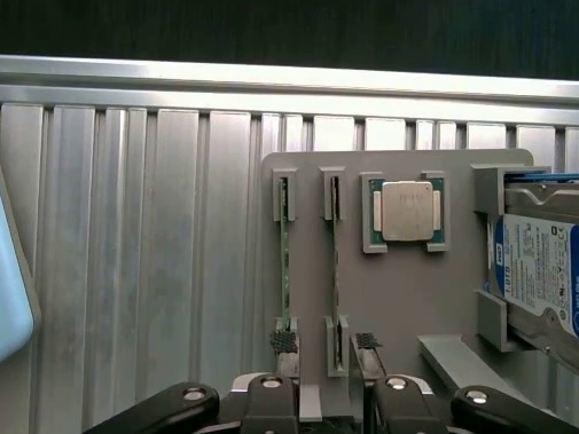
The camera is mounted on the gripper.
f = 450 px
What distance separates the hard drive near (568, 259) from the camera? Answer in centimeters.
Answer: 23.9 centimeters
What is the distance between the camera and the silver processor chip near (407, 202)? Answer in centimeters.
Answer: 32.7 centimeters
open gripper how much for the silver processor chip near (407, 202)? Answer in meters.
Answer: 0.038 meters
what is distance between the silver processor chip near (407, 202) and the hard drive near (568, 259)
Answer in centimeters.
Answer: 11.3 centimeters
